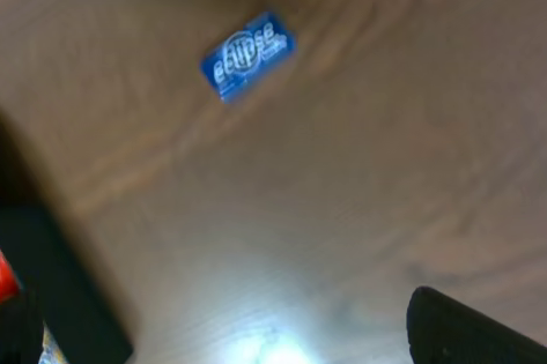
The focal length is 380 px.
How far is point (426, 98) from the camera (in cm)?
30.8
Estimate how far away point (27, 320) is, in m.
0.09
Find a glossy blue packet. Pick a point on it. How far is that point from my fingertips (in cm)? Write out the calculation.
Where the fingertips would meet: at (220, 318), depth ≈ 9.5 cm
Glossy blue packet: at (261, 44), depth ≈ 30.9 cm
Ahead = object depth - fingertip depth = 30.9 - 9.5 = 21.4 cm
Right of the fingertips ≈ 3.4 cm
Down from the fingertips ≈ -14.7 cm
Total distance = √(ahead² + right² + down²) = √(21.4² + 3.4² + (-14.7)²) = 26.2 cm
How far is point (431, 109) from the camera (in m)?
0.31
